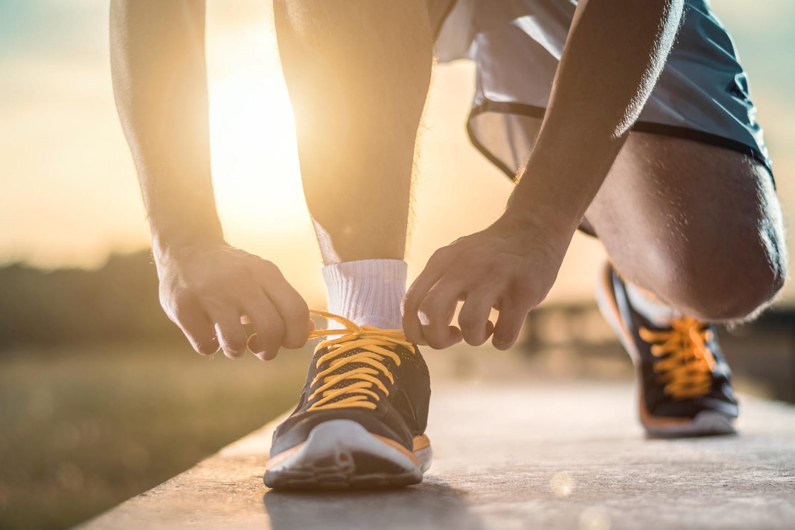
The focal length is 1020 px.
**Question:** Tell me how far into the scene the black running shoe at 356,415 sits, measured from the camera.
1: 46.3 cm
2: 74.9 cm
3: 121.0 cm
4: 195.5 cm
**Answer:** 2

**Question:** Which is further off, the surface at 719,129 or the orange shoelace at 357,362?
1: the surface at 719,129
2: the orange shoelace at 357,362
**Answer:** 1

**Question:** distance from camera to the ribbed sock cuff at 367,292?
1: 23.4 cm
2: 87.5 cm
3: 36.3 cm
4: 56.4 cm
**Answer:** 2

